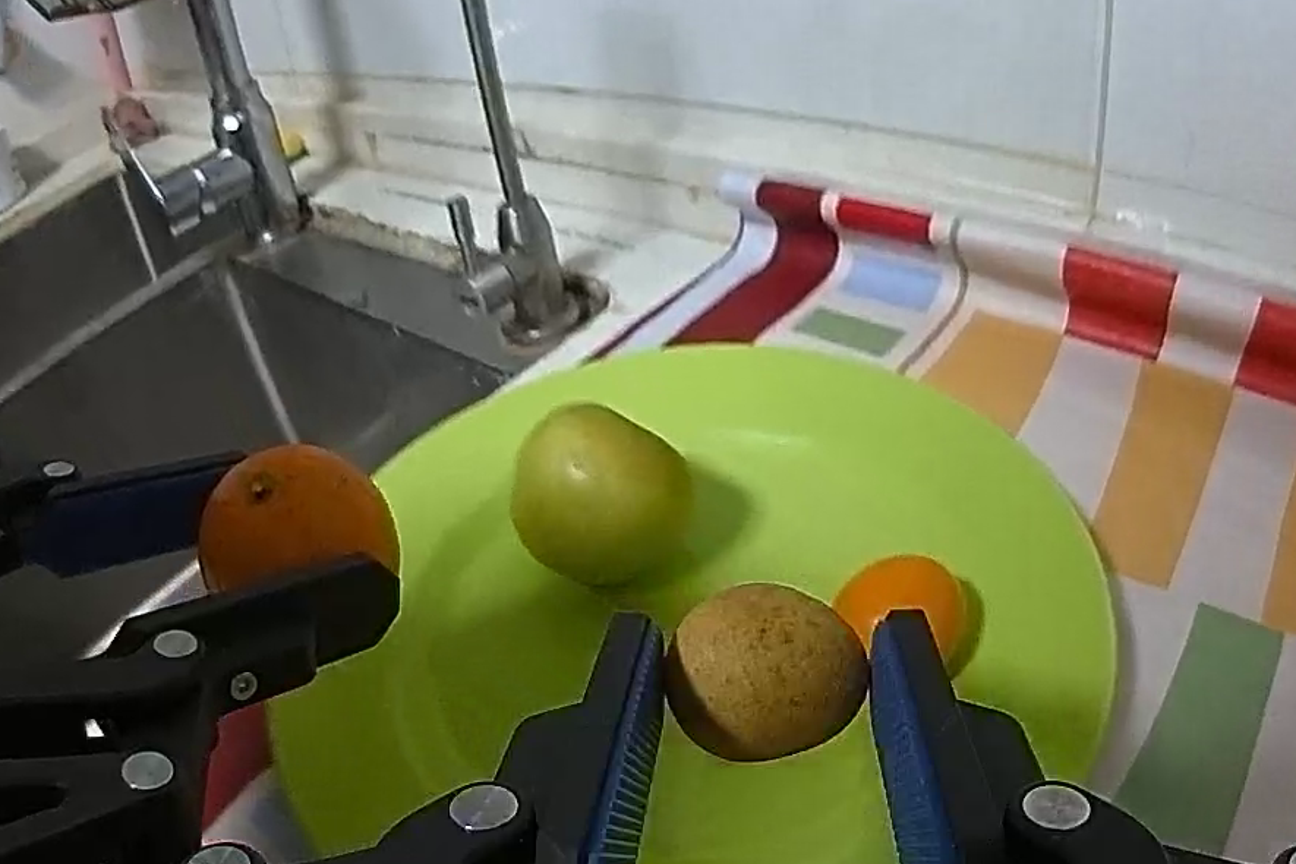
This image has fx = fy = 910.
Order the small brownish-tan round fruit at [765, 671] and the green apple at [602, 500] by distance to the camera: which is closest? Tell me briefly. The small brownish-tan round fruit is in front.
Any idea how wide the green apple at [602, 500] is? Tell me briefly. Approximately 49 mm.
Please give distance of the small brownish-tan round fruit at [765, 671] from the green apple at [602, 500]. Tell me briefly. It's about 121 mm.
